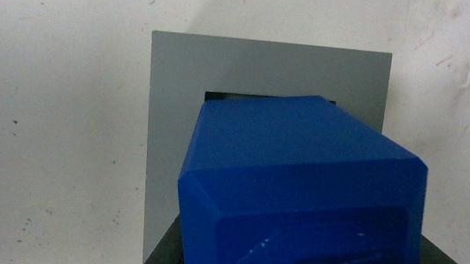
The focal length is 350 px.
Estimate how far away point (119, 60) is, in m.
0.206
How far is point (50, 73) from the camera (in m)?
0.203
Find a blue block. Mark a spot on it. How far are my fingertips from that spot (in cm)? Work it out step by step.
Where the fingertips would meet: at (267, 205), depth ≈ 10.0 cm
Blue block: at (290, 186), depth ≈ 6.2 cm
Ahead = object depth - fingertip depth = 6.2 - 10.0 = -3.8 cm
Right of the fingertips ≈ 0.1 cm
Down from the fingertips ≈ -1.2 cm
Distance = sqrt(ahead^2 + right^2 + down^2) = sqrt((-3.8)^2 + 0.1^2 + (-1.2)^2) = 4.0 cm
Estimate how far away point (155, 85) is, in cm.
13.3
